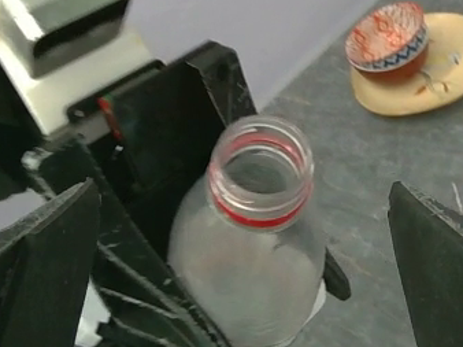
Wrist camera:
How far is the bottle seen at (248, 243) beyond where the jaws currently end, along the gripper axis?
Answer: Approx. 10 millimeters.
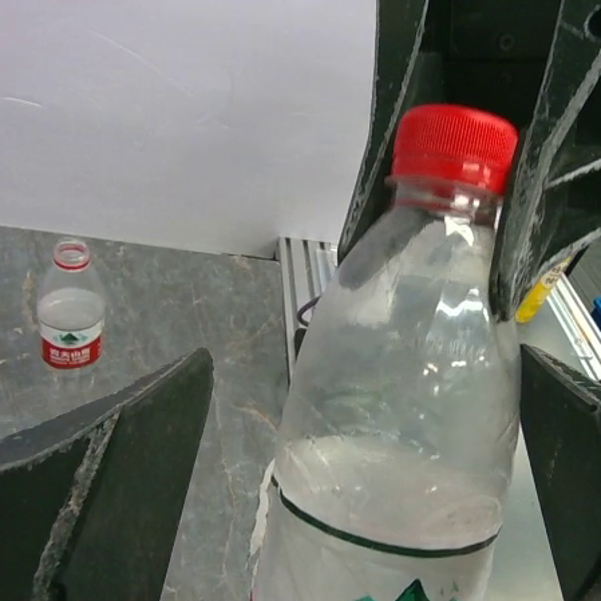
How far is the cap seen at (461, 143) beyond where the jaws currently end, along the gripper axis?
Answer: Approx. 23 millimeters.
